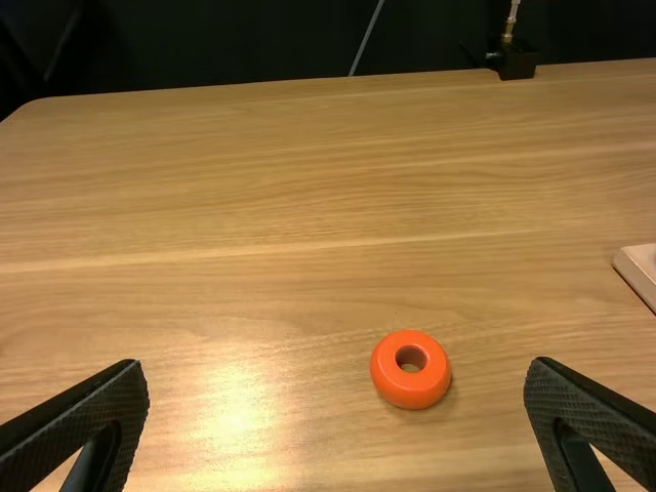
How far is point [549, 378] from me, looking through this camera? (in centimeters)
7.4 cm
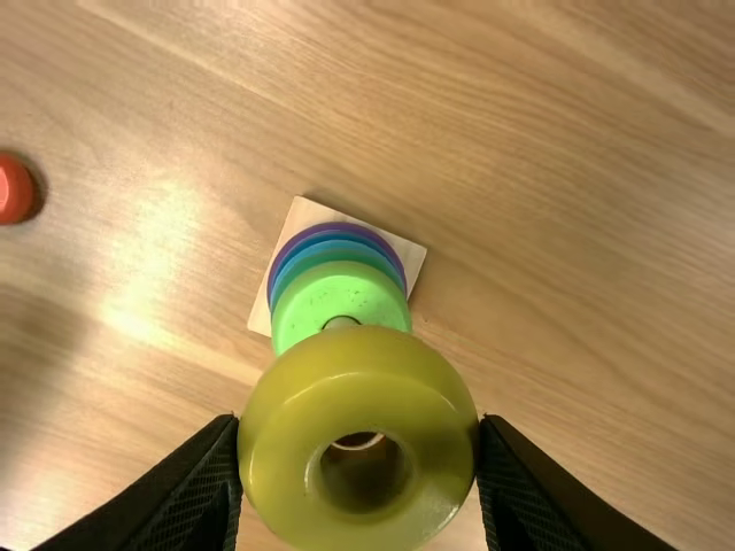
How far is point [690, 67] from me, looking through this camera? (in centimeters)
27.4 cm
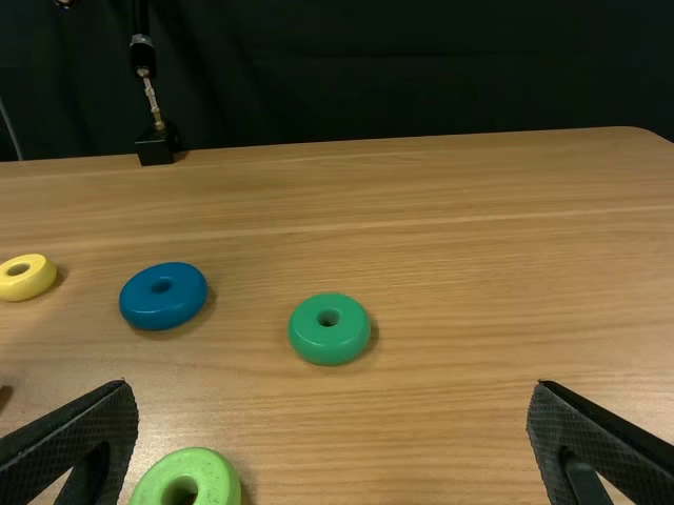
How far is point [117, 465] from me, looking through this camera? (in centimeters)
8.8 cm
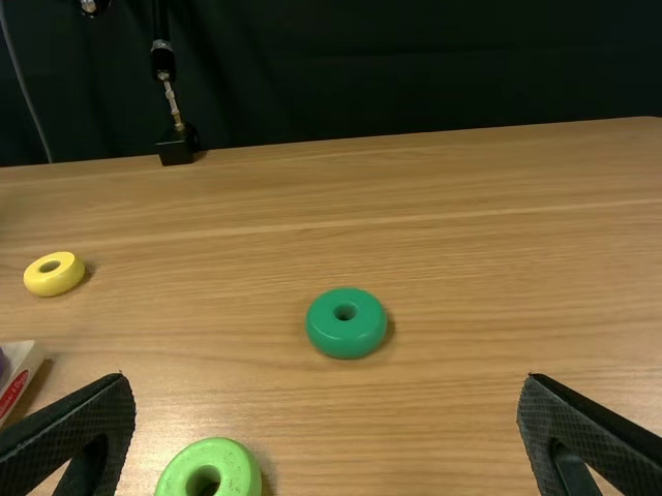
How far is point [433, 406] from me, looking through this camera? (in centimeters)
24.3 cm
